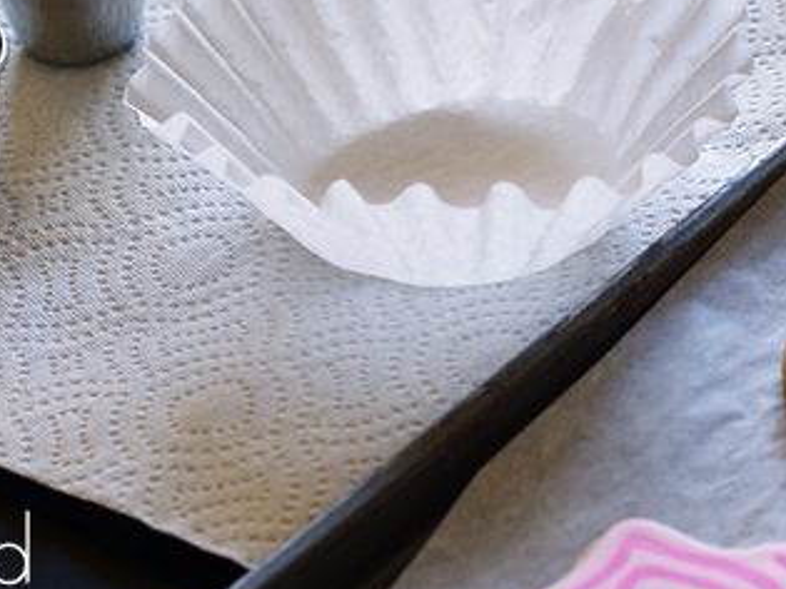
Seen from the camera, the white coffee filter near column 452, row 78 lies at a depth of 88.4 centimeters.
